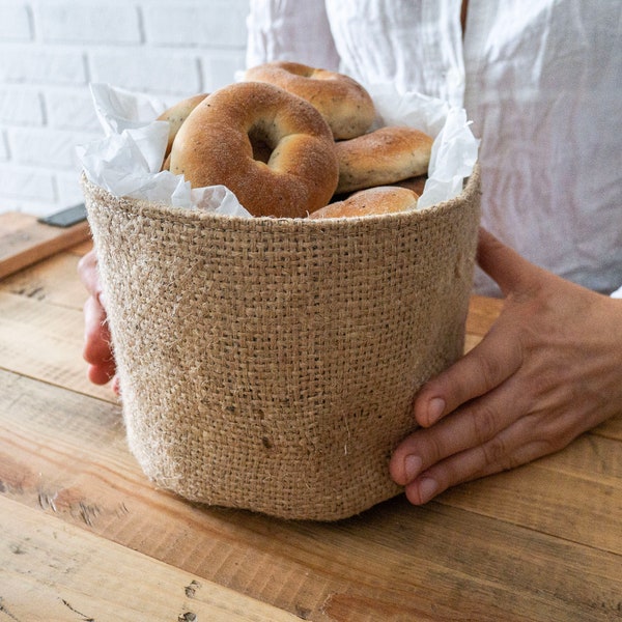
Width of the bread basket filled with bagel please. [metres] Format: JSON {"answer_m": 0.190}
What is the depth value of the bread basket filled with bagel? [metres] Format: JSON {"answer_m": 0.506}
